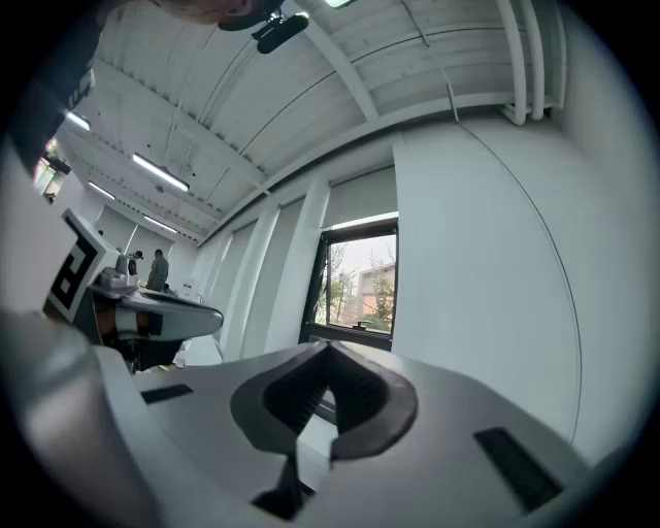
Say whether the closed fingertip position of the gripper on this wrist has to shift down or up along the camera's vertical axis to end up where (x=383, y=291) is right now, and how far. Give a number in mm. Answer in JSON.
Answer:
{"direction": "down", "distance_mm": 139}

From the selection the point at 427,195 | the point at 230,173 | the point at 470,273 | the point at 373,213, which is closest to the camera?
the point at 470,273

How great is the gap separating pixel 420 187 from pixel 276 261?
1461mm

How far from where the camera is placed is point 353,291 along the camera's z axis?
4.150 feet

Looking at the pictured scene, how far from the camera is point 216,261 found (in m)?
2.81

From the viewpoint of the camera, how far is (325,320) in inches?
53.28

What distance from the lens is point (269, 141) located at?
1471mm

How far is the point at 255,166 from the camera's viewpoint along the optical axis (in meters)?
1.83

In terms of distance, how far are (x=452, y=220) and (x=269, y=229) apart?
1929mm

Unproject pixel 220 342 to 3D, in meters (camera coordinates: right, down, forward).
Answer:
(-1.312, 0.903, 1.471)

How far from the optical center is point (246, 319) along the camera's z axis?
62.20 inches

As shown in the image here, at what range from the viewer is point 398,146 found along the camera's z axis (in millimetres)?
977

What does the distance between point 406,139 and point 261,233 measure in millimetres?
1828

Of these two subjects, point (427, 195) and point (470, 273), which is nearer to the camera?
point (470, 273)

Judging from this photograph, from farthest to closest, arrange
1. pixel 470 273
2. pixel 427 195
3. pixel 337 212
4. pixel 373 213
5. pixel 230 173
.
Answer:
pixel 230 173
pixel 337 212
pixel 373 213
pixel 427 195
pixel 470 273

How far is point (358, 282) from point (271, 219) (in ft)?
4.80

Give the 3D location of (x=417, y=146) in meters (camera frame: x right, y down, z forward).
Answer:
(0.610, -0.857, 0.877)

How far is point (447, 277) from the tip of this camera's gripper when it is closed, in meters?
0.64

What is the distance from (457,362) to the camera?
1.358 ft

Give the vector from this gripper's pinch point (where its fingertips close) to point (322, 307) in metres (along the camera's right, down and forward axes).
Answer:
(-0.086, 0.328, 1.262)

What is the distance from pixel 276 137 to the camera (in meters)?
1.42

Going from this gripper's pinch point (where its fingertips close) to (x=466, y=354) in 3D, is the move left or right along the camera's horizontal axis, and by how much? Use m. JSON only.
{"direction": "right", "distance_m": 0.486}

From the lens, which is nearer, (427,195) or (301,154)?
(427,195)

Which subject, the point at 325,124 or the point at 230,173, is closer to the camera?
the point at 325,124

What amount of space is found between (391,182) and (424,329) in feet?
3.75

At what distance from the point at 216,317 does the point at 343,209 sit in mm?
1342

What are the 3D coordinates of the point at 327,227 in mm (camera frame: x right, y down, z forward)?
(-46, -345, 1374)
